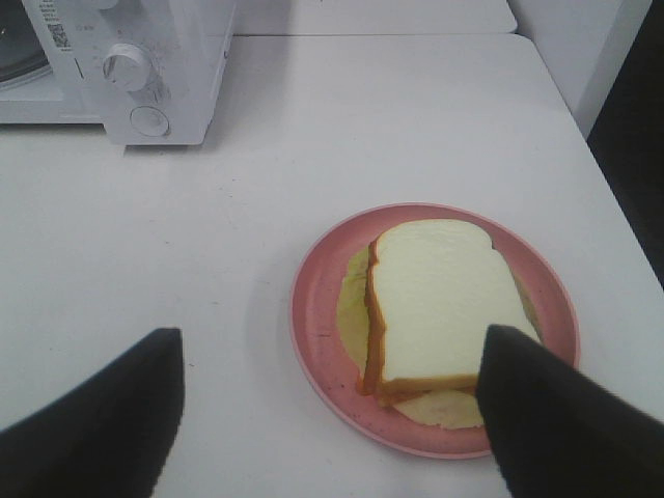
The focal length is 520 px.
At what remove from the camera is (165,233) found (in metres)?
0.469

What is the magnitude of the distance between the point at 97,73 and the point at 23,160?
0.483ft

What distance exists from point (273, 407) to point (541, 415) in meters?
0.296

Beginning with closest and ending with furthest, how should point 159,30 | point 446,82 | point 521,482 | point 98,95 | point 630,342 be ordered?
point 521,482, point 630,342, point 159,30, point 98,95, point 446,82

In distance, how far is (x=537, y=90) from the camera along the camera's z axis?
0.619 m

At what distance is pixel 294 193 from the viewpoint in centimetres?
50.3

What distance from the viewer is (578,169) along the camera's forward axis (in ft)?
1.731

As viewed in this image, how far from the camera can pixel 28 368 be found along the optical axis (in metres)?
0.384

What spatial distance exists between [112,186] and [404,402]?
0.349m

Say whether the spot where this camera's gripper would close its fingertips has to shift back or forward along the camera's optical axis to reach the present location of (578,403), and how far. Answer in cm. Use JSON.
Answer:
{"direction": "back", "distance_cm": 3.7}

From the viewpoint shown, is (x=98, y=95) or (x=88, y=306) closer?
(x=88, y=306)

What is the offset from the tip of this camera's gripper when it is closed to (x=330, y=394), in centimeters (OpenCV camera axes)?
(-0.1, 8.4, 24.2)

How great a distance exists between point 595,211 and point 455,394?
0.840ft

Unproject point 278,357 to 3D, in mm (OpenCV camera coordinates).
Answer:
(-40, 96, 388)

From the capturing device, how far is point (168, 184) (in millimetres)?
513

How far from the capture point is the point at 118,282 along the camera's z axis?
17.10 inches

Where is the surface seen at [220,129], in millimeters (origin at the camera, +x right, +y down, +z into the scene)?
(-122, -110, 570)

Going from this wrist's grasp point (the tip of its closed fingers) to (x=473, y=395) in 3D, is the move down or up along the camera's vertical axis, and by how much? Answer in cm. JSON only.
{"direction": "down", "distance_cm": 7.7}

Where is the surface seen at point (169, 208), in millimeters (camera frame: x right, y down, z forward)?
(-153, -20, 492)

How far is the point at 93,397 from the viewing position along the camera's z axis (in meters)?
0.084

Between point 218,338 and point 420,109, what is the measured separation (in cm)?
35.1

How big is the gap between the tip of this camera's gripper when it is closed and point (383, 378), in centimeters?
21.5

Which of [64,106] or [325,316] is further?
[64,106]

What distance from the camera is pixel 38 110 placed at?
50.4 centimetres

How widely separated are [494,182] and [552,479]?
1.484 feet

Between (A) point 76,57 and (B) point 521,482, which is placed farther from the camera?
(A) point 76,57

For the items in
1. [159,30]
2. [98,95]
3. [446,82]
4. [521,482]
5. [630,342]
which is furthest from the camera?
[446,82]
